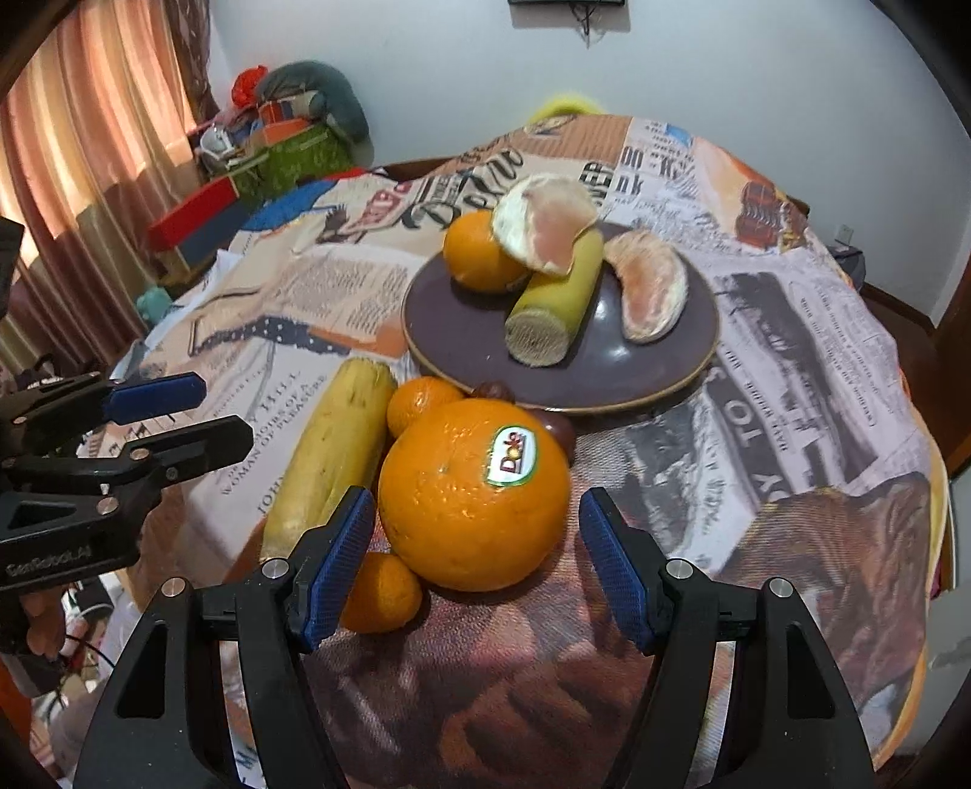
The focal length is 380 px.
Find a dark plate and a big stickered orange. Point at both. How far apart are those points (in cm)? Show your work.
Dark plate: at (453, 327), depth ≈ 22.1 cm
Big stickered orange: at (473, 486), depth ≈ 10.2 cm
Difference in the image plane ≈ 6.9 cm
Depth difference = 22.1 − 10.2 = 11.9 cm
Distance = √(difference in the image plane² + depth difference²) = √(6.9² + 11.9²) = 13.8 cm
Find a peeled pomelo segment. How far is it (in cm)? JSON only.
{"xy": [652, 275], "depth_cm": 20.1}
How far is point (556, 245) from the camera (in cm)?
18.6
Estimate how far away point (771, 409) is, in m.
0.153
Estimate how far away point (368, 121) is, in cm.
127.6
